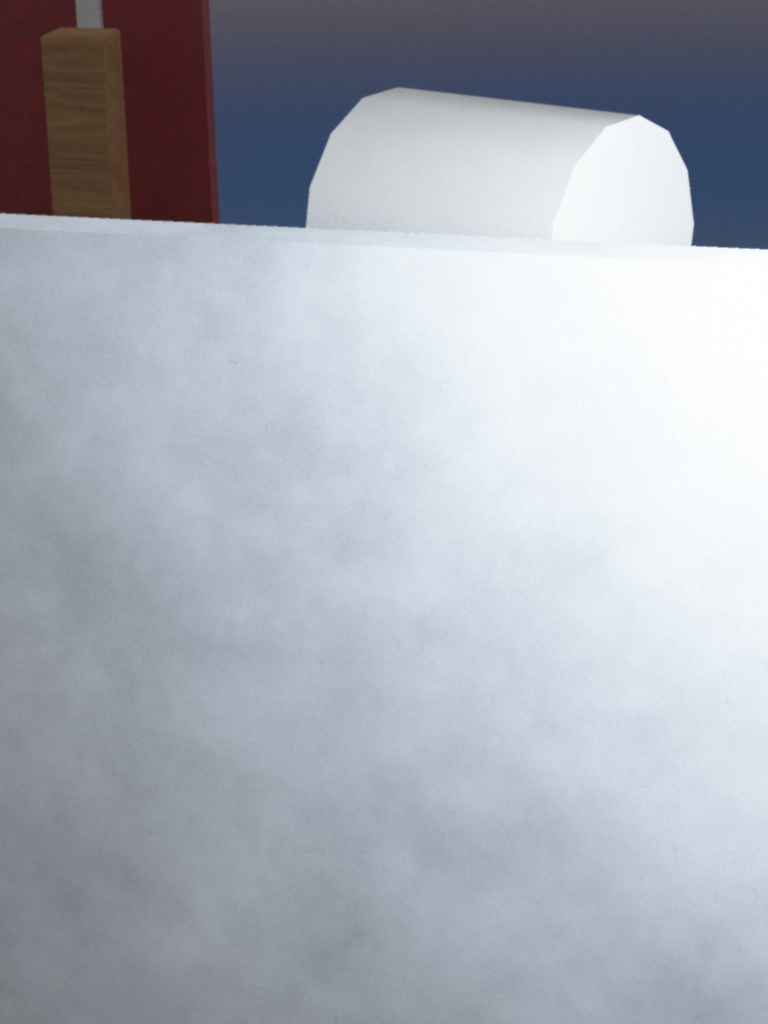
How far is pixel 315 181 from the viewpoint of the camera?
3.538 feet

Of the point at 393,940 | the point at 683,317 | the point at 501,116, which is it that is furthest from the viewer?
the point at 501,116

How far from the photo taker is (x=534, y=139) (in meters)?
1.037

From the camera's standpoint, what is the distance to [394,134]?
3.508ft

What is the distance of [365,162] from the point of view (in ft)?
3.507

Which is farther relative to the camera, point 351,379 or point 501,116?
point 501,116

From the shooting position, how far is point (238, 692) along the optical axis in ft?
3.194

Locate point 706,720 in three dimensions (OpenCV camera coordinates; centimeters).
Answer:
(11.2, 7.2, 92.3)

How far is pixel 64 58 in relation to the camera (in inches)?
161.50

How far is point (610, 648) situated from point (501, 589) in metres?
0.043

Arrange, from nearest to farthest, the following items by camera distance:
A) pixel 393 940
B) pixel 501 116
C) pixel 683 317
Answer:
pixel 683 317
pixel 393 940
pixel 501 116

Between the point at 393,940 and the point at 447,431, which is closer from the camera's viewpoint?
the point at 447,431

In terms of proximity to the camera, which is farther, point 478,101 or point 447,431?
point 478,101

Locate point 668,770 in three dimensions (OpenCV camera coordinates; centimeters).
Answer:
(10.0, 9.0, 93.3)

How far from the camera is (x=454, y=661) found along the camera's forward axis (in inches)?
37.15

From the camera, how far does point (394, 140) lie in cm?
106.6

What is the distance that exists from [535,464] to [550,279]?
6.6 centimetres

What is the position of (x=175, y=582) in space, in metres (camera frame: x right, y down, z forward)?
(-0.075, 0.026, 0.966)

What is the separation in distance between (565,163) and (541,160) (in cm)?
1.1

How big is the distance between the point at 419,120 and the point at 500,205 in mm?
66

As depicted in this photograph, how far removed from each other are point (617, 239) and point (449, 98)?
97mm

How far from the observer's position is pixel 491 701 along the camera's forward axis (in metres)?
0.945

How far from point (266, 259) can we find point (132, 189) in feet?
11.371
